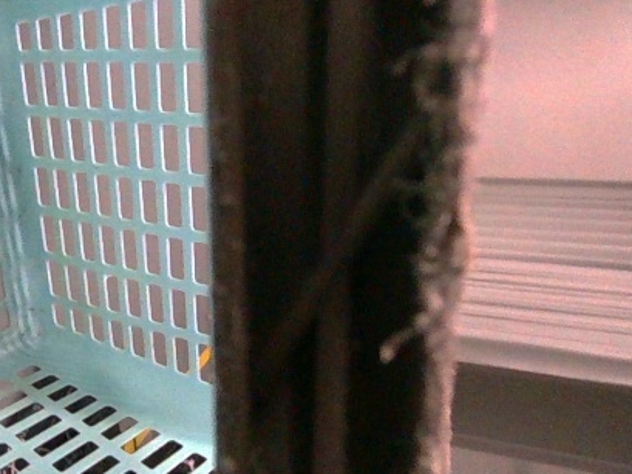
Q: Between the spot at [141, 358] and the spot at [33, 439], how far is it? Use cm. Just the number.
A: 6.9
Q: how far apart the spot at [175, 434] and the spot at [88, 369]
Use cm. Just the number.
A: 6.4
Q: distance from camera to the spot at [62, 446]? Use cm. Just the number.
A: 28.5
